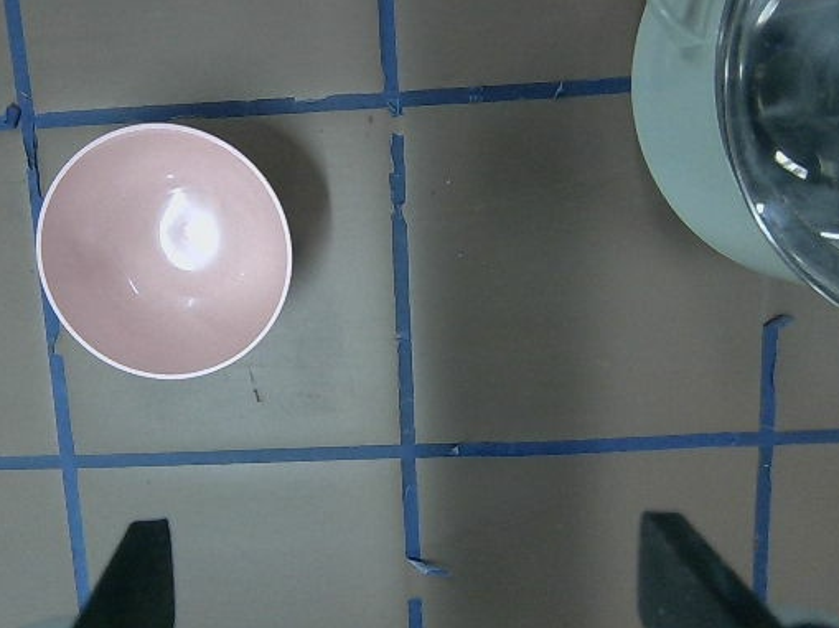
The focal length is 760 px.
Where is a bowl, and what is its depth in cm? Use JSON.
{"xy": [165, 248], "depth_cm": 50.4}
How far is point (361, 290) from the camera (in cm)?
50.8
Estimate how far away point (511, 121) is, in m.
0.483
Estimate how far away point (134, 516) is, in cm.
54.7
